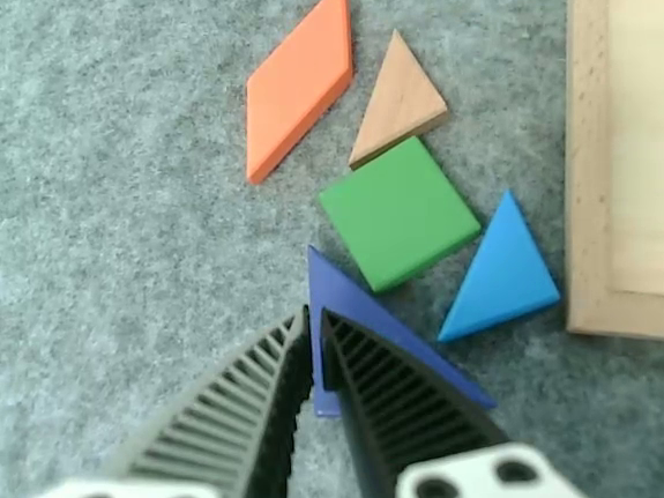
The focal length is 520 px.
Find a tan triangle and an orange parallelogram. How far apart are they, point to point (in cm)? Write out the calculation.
Tan triangle: pixel (397, 102), depth ≈ 16.2 cm
Orange parallelogram: pixel (297, 77), depth ≈ 17.2 cm
Difference in the image plane ≈ 3.4 cm
Depth difference = 17.2 - 16.2 = 1.0 cm
Straight-line distance = sqrt(difference in the image plane^2 + depth difference^2) = sqrt(3.4^2 + 1.0^2) = 3.5 cm
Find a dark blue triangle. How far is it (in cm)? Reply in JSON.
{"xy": [359, 305], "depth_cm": 13.7}
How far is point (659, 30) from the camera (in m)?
0.148
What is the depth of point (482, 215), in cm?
16.0
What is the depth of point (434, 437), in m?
0.084
